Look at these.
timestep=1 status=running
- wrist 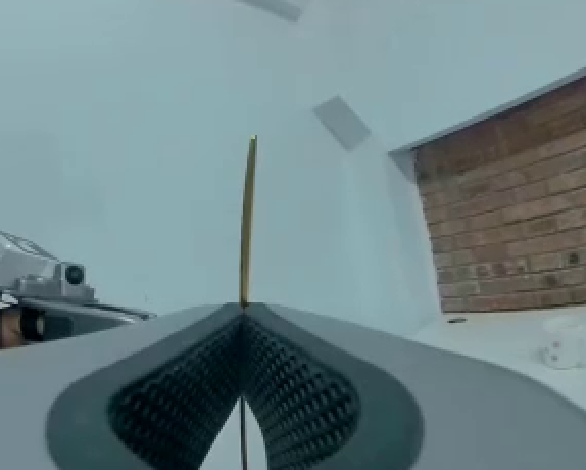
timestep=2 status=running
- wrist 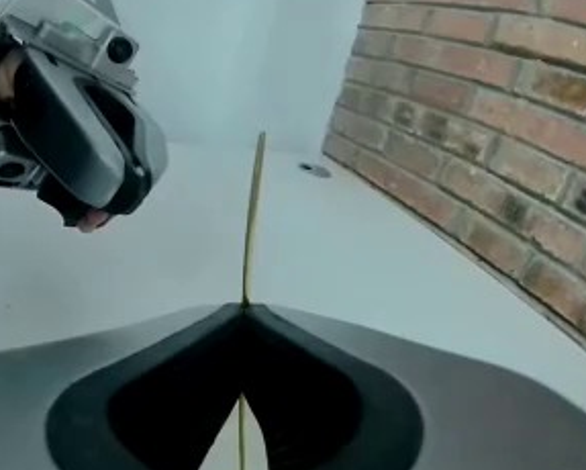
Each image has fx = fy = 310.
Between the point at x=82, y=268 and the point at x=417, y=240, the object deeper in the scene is the point at x=417, y=240.
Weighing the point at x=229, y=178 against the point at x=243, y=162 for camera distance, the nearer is the point at x=229, y=178.
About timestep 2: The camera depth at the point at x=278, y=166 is 55.9 cm.
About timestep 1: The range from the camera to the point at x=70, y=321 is 19.3 cm.
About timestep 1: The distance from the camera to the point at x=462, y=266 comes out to 113.8 cm.
